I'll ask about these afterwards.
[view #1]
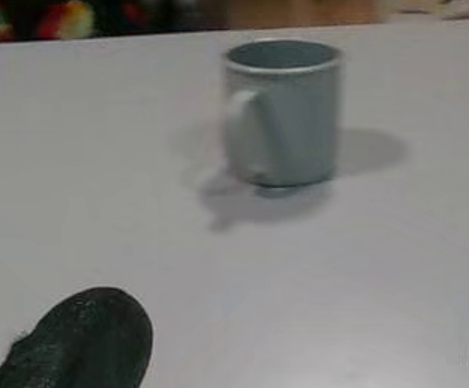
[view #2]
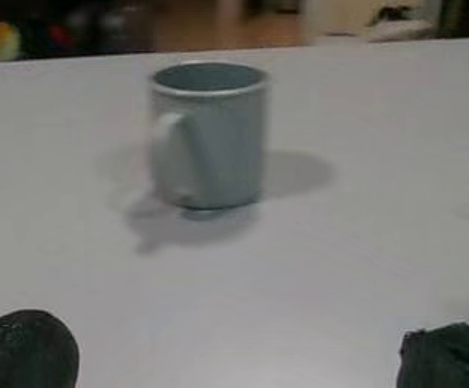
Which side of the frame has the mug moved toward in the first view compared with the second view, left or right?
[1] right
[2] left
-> [1] right
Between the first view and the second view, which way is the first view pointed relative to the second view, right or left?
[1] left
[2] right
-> [1] left
